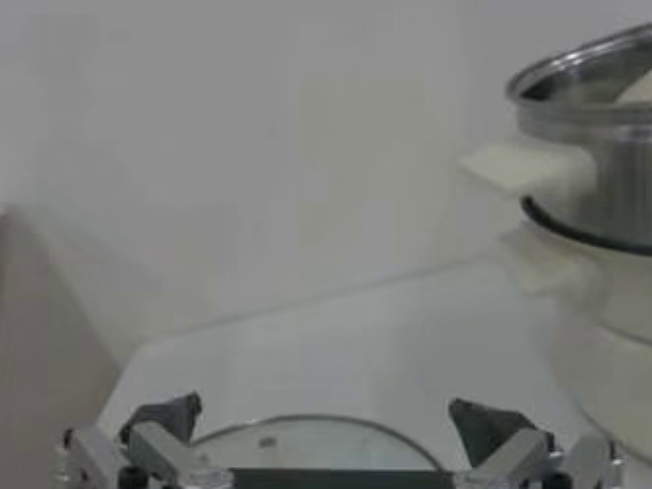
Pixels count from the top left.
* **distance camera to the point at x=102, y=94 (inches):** 25.9
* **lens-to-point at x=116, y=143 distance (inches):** 26.6
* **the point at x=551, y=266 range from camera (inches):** 14.5
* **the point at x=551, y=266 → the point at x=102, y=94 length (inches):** 19.2
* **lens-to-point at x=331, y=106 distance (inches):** 25.8
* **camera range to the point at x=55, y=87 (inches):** 25.8
